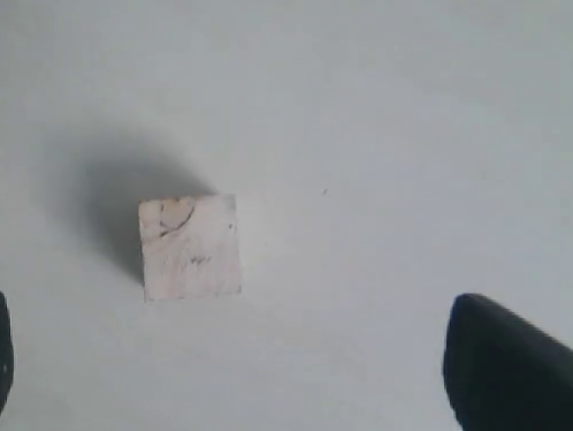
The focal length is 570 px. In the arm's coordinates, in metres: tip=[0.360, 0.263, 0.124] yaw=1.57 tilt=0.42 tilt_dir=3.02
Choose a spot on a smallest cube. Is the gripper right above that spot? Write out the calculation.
Smallest cube: at (191, 246)
Where the gripper would land: (207, 270)
Offset right in the image ≈ -0.006 m
Offset up in the image ≈ 0.009 m
Image right, in the arm's axes = (cos(yaw), sin(yaw)) = (cos(1.57), sin(1.57)) = (0.001, 1.000)
Image up, in the arm's axes = (-sin(yaw), cos(yaw)) = (-1.000, 0.001)
Move = offset right × image right + offset up × image up = -0.006 × (0.001, 1.000) + 0.009 × (-1.000, 0.001) = (-0.009, -0.006) m
Target = tip + move = (0.360, 0.263) + (-0.009, -0.006) = (0.351, 0.257) m
Length of the move = √((-0.009)² + (-0.006)²) = 0.011 m
Lined up (within 0.02 m)? 0.011 < 0.02, so yes
